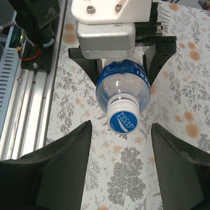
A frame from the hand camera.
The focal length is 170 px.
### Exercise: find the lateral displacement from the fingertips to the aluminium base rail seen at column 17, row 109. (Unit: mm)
246 mm left

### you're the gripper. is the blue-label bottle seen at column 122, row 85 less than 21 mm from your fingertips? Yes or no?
no

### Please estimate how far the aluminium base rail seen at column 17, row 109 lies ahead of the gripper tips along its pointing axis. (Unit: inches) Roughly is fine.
7 in

